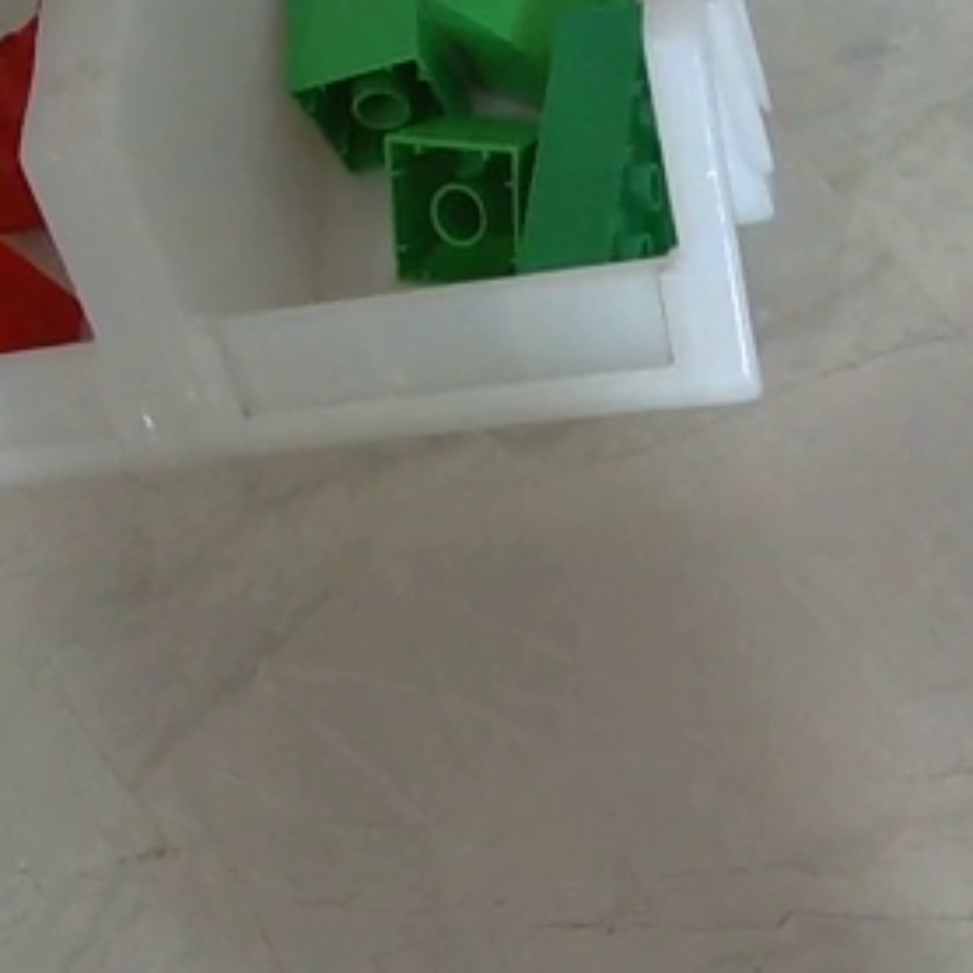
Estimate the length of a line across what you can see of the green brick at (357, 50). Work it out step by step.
Physical size ≈ 3.4 cm
Edge pixels: (287, 69), (432, 31)
Size in the image = sqrt((432 - 287)^2 + (69 - 31)^2) = 150 px
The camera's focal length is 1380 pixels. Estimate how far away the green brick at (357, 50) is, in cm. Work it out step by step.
Distance from the camera = focal length * physical size / size in the image = 1380 * 3.4 / 150 = 31.3 cm
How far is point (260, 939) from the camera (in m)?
0.286
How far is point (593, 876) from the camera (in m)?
0.271
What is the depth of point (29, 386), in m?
0.285
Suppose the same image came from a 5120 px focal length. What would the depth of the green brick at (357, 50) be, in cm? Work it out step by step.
Distance from the camera = focal length * physical size / size in the image = 5120 * 3.4 / 150 = 116.1 cm
